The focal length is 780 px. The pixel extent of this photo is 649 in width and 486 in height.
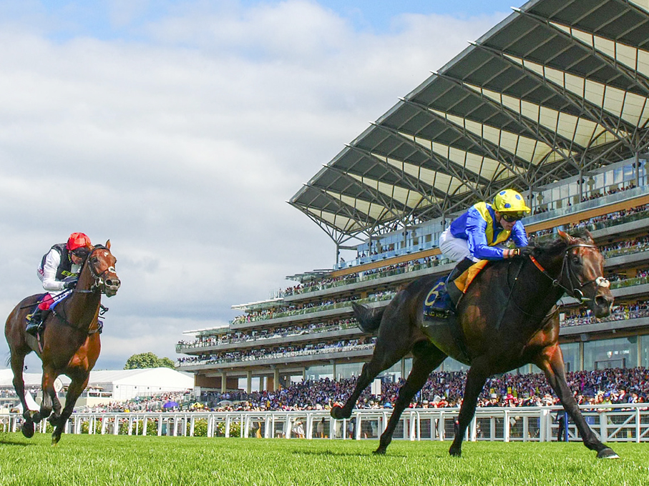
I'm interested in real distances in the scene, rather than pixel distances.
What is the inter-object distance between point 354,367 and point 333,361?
2.94 meters

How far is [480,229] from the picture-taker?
7.94 metres

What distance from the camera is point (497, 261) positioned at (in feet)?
25.7

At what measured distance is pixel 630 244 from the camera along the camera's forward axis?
138 feet

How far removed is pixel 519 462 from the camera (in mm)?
6194

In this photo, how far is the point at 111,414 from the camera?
27.9 meters

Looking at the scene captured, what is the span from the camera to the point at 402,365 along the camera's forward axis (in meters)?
56.4

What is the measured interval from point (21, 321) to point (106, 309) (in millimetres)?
1679

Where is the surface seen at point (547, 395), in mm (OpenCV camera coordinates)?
(7359, 5035, 25714)

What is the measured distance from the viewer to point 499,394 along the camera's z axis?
35785mm

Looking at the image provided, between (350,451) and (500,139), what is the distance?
44645 millimetres

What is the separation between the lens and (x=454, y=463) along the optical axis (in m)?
6.11

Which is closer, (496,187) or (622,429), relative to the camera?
(622,429)

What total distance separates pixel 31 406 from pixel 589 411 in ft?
40.8

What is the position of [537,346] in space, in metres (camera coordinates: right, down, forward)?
(1.99, 0.97, 7.29)

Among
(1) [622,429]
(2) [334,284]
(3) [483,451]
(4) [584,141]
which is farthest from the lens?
(2) [334,284]

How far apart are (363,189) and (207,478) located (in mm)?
59719

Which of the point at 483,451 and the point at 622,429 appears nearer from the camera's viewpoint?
the point at 483,451

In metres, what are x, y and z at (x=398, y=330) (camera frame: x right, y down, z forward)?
(0.81, 0.96, 8.57)

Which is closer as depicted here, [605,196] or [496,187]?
[605,196]

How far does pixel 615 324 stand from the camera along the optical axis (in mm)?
40455

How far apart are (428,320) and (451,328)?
0.32 meters

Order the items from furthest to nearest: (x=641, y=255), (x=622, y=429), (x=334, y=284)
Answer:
1. (x=334, y=284)
2. (x=641, y=255)
3. (x=622, y=429)
